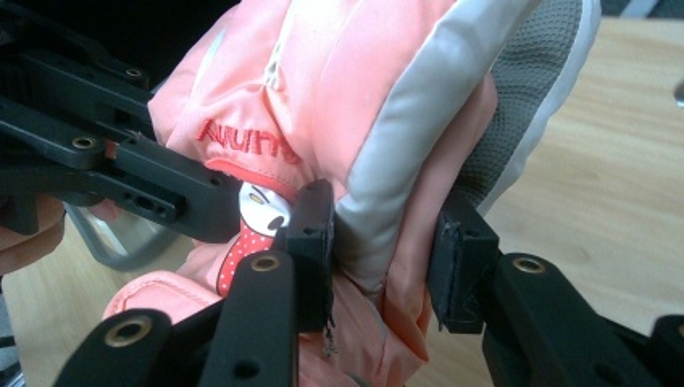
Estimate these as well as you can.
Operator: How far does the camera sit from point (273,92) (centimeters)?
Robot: Around 9.0 centimeters.
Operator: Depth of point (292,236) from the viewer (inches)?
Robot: 2.8 inches or so.
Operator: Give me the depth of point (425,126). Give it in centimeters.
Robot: Point (425,126) sits about 7.2 centimeters away.
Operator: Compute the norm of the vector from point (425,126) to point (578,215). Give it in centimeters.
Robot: That's roughly 22.7 centimeters.
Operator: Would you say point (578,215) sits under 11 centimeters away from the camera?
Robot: No.
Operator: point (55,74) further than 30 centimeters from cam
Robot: No.
